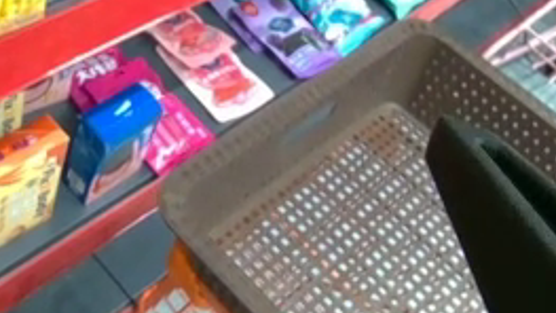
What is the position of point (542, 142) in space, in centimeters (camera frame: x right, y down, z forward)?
(22.4, -1.2, 67.6)

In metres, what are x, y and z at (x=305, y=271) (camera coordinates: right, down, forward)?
(0.018, 0.094, 0.584)

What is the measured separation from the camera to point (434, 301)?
0.62 meters

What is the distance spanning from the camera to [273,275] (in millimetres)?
571

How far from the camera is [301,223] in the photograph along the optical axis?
610 mm

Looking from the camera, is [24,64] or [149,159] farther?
[149,159]

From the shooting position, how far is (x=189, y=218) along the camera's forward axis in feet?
1.59

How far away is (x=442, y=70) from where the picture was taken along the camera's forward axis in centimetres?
71.1

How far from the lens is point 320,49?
1163 millimetres

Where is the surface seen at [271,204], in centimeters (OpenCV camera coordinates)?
(-0.9, 4.1, 61.3)

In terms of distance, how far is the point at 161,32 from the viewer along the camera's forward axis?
1052mm

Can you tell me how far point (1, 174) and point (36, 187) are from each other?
7.8cm

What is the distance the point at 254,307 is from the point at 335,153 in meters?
0.25

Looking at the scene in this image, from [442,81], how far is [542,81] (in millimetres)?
1479

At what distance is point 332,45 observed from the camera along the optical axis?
118.5 cm

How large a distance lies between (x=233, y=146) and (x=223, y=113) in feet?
1.59

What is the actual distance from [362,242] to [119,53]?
1.742 ft

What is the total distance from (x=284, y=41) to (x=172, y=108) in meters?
0.25

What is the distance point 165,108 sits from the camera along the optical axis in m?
0.98
